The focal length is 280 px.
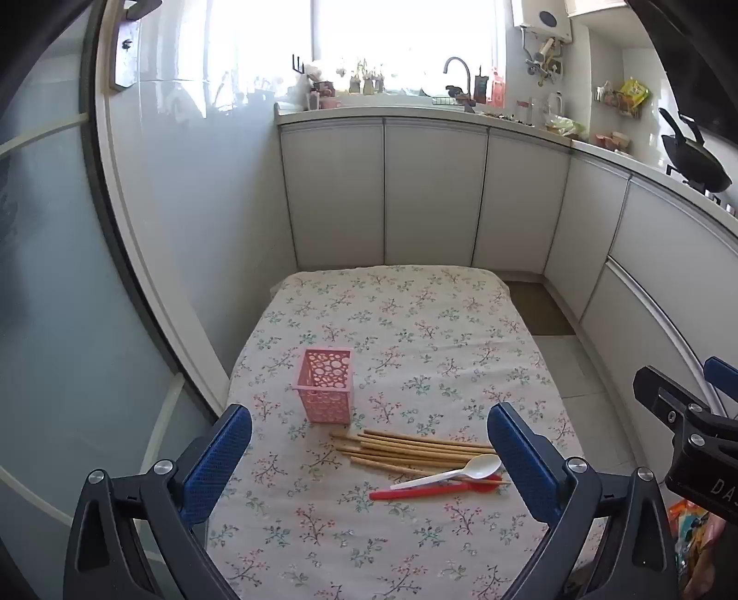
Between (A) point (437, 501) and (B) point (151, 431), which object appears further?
(A) point (437, 501)

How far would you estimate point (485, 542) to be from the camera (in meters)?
0.277

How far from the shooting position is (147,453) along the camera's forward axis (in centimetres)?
24.6

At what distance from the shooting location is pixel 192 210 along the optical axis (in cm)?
49.0

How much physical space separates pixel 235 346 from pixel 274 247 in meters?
0.445

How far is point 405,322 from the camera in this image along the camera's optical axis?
623 millimetres

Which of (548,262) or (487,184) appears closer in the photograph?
(487,184)

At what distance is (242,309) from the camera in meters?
0.775

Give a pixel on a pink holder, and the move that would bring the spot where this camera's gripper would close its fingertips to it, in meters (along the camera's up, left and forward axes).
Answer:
[325,388], offset (-0.049, 0.058, 0.234)

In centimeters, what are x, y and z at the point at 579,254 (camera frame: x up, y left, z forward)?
(29.2, -86.9, 92.1)

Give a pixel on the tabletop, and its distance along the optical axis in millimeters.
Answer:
(415, 323), 619 millimeters

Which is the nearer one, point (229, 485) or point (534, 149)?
point (229, 485)

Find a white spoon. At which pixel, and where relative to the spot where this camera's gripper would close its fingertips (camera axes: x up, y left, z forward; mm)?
(455,471), offset (-173, -120, 220)

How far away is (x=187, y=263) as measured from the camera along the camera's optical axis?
0.502 meters

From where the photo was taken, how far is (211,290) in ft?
1.983

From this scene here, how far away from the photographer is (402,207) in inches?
42.84

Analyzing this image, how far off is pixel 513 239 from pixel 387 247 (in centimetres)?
58.5

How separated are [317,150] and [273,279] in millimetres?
531

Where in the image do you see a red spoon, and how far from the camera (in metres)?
(429, 492), 0.343 metres

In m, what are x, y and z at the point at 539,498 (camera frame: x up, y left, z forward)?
(-0.053, -0.051, 0.063)

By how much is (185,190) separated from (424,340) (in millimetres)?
602
